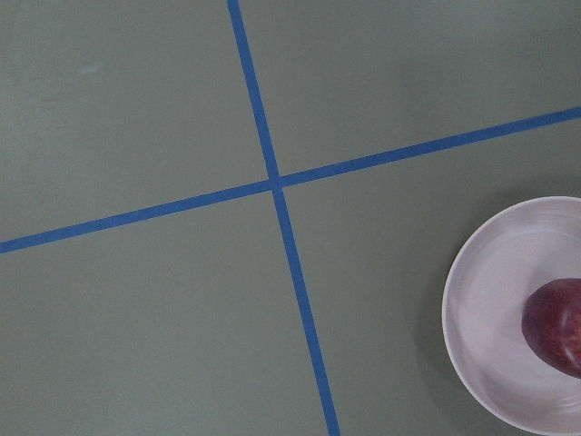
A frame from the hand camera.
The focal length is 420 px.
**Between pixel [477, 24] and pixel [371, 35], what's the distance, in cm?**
approx 10 cm

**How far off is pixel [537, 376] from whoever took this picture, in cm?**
Close to 37 cm.

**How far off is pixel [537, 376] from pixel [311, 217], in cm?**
About 24 cm.

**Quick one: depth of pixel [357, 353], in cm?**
Close to 38 cm.

